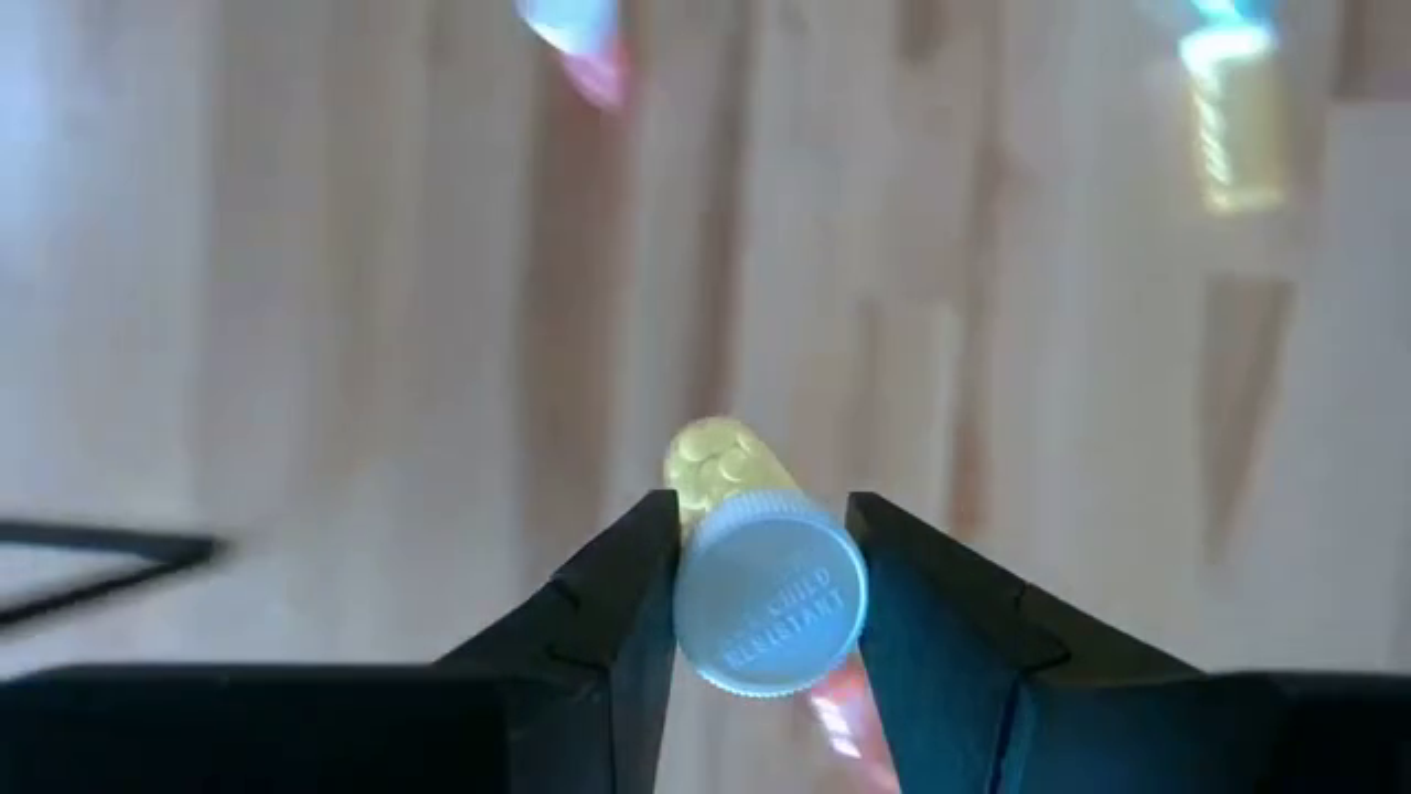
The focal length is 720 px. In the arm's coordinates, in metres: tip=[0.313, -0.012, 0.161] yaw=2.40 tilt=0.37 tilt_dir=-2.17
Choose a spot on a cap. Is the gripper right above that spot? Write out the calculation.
Cap: at (772, 581)
Where the gripper would land: (776, 527)
Error right in the image ≈ -0.001 m
Error up in the image ≈ -0.004 m
Image right, in the arm's axes = (cos(yaw), sin(yaw)) = (cos(2.40), sin(2.40)) = (-0.737, 0.675)
Image up, in the arm's axes = (-sin(yaw), cos(yaw)) = (-0.675, -0.737)
Move = error right × image right + error up × image up = -0.001 × (-0.737, 0.675) + (-0.004) × (-0.675, -0.737) = (0.003, 0.002) m
Goal = tip + move = (0.313, -0.012) + (0.003, 0.002) = (0.316, -0.010) m
Length of the move = √(0.003² + 0.002²) = 0.004 m
Lined up (within 0.02 m)? 0.004 < 0.02, so yes
